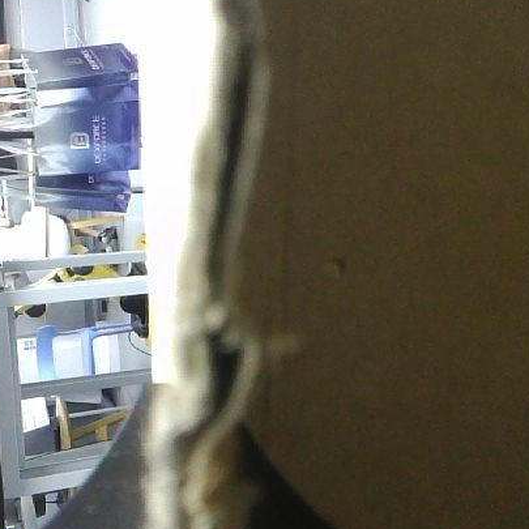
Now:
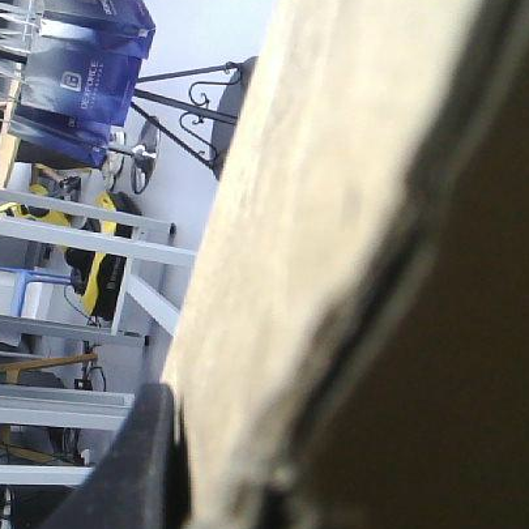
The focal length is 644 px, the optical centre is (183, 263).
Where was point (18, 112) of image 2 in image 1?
[40, 184]
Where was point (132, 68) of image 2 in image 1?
[133, 112]
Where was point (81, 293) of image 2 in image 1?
[145, 336]
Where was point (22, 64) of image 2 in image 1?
[31, 139]
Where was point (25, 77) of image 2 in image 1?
[37, 150]
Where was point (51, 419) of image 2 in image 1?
hidden
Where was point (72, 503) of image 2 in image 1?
on the gripper
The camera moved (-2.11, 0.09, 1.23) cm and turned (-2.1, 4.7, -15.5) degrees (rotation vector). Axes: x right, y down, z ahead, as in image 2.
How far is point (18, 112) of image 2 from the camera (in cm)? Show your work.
In image 1: (40, 184)
Lens distortion: small
With the camera's turn undone = (40, 184) rotated by (2.1, -4.7, 15.5) degrees = (13, 115)
Shift in x = 13 − 18 = -5 px, too small to triangulate
Depth ≈ 216.3 cm
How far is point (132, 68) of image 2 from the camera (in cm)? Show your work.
In image 1: (133, 112)
Lens distortion: small
With the camera's turn undone = (133, 112) rotated by (2.1, -4.7, 15.5) degrees = (126, 71)
Shift in x = 126 − 132 = -6 px, too small to triangulate
Depth ≈ 205.0 cm
